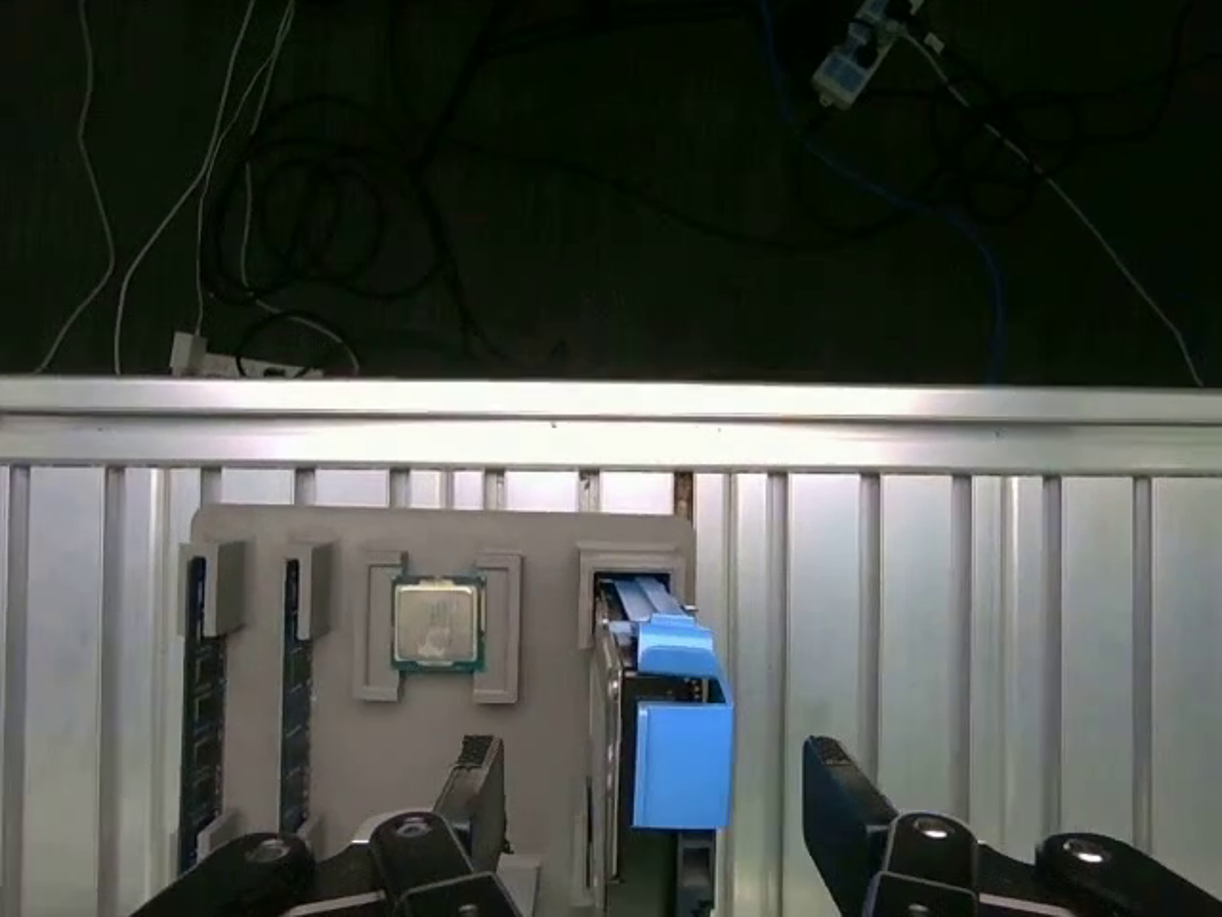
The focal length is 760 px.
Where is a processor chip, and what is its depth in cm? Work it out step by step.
Position in the image: (436, 623)
Endpoints: (439, 577), (439, 669)
Apparent size = 669 - 577 = 92 px
Real size ≈ 3.6 cm
Distance = focal length · real size / apparent size = 760 · 3.6 / 92 = 29.7 cm
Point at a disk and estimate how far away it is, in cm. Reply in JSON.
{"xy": [659, 734], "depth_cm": 15.8}
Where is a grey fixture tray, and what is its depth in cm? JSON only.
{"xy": [545, 575], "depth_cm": 30.9}
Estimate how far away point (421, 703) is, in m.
0.306
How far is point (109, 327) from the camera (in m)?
1.147
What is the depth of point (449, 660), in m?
0.296
